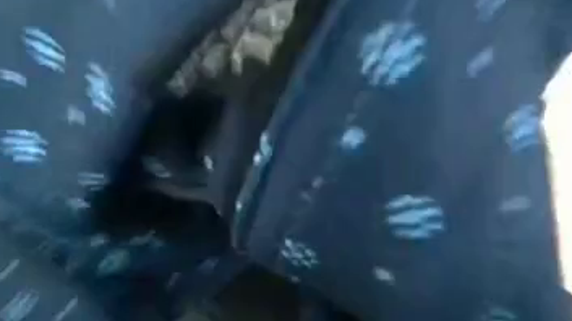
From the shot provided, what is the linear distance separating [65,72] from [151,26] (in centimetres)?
1.7

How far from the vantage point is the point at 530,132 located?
6.2cm

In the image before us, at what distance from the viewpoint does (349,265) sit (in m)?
0.071

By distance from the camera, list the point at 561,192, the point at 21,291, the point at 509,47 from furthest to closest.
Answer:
the point at 561,192 > the point at 21,291 > the point at 509,47

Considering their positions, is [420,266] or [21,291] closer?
[420,266]

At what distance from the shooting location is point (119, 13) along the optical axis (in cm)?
8.0

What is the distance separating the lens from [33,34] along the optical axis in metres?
0.084

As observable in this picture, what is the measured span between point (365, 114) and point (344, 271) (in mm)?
22

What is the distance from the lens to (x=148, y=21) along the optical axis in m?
0.080

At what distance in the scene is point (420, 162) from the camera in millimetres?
65

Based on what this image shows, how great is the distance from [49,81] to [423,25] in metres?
0.060

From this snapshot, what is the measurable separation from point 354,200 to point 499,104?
0.022m

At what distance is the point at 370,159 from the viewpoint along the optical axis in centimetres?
6.7

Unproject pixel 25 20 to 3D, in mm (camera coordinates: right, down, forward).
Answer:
(-40, -22, 83)

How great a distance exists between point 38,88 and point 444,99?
6.5 cm

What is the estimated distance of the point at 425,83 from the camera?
64 mm

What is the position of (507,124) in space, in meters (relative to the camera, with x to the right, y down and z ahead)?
(0.027, -0.004, 0.062)

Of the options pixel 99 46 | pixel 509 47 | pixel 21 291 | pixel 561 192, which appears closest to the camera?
pixel 509 47

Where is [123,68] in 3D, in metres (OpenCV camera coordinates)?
(-0.025, -0.014, 0.084)

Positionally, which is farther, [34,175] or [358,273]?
[34,175]

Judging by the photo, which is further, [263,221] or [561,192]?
[561,192]

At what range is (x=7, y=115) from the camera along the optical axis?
0.091 meters
